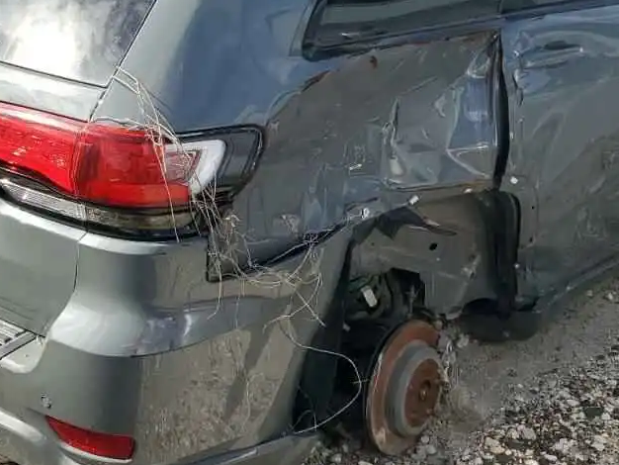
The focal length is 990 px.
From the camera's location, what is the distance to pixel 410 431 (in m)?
2.94

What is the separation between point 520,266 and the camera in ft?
10.1

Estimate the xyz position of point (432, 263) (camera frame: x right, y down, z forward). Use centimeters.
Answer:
(36, 9, 289)

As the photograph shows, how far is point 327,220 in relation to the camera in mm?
2317

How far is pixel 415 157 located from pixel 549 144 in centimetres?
57

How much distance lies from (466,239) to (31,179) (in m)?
1.39

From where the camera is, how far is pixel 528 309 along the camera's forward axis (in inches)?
125

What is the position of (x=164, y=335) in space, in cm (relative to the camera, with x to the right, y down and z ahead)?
(-30, 21, 206)

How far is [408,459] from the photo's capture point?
9.89 feet

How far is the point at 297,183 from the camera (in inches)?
87.5

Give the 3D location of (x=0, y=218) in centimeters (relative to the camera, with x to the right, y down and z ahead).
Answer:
(-66, -3, 212)

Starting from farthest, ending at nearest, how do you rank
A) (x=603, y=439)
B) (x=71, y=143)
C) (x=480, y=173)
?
(x=603, y=439)
(x=480, y=173)
(x=71, y=143)

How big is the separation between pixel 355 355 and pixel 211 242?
0.84m

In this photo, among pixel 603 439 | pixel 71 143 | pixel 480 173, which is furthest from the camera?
pixel 603 439

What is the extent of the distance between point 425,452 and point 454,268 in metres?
0.57

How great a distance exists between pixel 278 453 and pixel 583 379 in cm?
144

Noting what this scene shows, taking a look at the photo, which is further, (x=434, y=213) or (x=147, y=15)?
(x=434, y=213)

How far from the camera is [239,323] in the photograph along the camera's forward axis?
2.19 metres

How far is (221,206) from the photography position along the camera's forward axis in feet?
6.82

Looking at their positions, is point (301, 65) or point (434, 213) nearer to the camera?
point (301, 65)

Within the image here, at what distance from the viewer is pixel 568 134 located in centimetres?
294

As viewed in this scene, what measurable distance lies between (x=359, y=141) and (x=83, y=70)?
0.69m

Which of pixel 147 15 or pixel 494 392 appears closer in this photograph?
pixel 147 15
